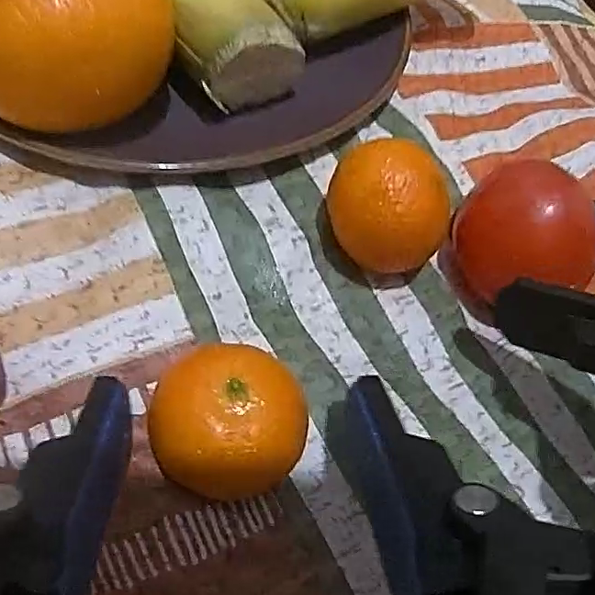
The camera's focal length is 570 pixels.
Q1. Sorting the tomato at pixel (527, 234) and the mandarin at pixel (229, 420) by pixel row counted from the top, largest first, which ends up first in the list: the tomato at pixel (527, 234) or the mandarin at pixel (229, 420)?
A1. the mandarin

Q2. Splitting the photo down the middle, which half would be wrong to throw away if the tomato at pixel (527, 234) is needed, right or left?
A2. right

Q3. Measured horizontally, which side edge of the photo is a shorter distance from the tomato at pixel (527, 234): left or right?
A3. right

